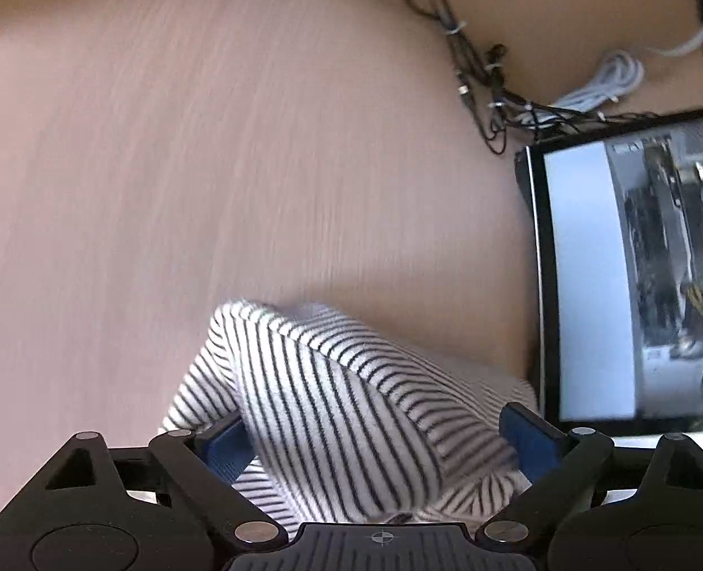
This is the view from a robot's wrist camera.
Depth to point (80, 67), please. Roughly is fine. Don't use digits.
one hundred twenty-seven millimetres

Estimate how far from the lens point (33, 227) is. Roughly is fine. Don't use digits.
one hundred thirteen millimetres

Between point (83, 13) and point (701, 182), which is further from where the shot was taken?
point (701, 182)

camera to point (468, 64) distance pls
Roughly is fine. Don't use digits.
four hundred twenty-four millimetres

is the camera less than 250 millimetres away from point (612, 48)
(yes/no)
no

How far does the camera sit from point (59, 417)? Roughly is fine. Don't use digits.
one hundred eleven millimetres

